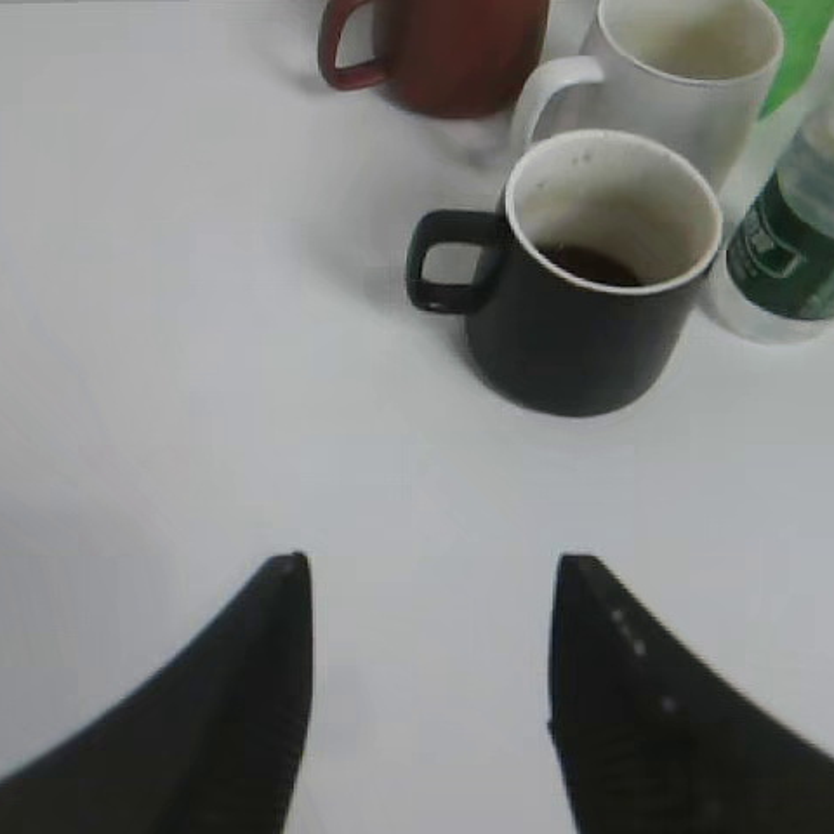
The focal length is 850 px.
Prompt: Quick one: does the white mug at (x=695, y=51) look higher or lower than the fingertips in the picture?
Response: The white mug at (x=695, y=51) is higher in the picture.

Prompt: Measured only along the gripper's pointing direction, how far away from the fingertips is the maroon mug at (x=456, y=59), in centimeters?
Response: About 35.0 centimeters along the axis.

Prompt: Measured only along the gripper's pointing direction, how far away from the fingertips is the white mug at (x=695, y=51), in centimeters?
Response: About 34.4 centimeters along the axis.

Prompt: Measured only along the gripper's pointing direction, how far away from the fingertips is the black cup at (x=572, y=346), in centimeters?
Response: About 21.2 centimeters along the axis.

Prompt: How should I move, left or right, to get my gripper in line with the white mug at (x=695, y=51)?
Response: The white mug at (x=695, y=51)? right.

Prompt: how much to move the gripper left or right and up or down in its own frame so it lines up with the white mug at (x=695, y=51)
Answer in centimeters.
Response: The in-plane displacement from the gripper axis to the white mug at (x=695, y=51) amounts to 13.1 centimeters right and 7.8 centimeters up.

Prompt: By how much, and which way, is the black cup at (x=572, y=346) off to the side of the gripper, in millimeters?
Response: 57 millimeters right or so.

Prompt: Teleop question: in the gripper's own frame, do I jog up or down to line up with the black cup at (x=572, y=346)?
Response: For pointing at the black cup at (x=572, y=346), the required vertical shift in the end effector's frame is down.

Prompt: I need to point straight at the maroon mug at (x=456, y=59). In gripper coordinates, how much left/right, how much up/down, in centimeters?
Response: Aligning the claw with the maroon mug at (x=456, y=59) in the end effector's frame takes 1.7 centimeters right and 7.5 centimeters up.

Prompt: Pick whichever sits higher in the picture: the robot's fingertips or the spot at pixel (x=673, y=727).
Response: The robot's fingertips are higher in the picture.

